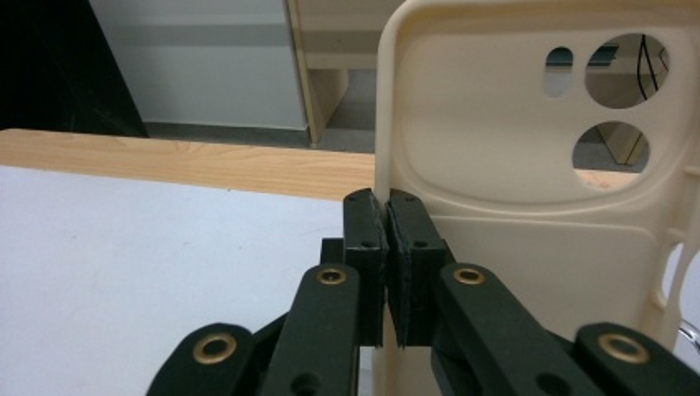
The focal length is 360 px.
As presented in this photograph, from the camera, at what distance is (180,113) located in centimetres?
158.4

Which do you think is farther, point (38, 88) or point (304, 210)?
point (38, 88)

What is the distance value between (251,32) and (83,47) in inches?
21.04

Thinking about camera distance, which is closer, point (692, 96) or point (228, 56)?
point (692, 96)

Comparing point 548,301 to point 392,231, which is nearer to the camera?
point 392,231

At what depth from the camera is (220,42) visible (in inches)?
51.96

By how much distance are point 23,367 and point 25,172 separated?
0.769 feet

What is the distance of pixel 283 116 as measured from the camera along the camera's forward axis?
4.833ft

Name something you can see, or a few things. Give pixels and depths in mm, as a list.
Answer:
- phone case (530, 165): 134 mm

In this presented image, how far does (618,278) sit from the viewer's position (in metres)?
0.141

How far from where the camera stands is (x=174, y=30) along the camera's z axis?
133.6 cm

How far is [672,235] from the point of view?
0.416 feet

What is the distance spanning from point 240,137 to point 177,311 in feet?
4.746

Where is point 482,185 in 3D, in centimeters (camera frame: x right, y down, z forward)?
(5.2, -0.5, 13.8)

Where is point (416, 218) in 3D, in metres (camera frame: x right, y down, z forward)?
(0.018, 0.005, 0.093)

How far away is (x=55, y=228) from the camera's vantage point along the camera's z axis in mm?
273

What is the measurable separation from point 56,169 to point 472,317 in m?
0.457

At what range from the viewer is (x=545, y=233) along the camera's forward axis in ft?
0.455
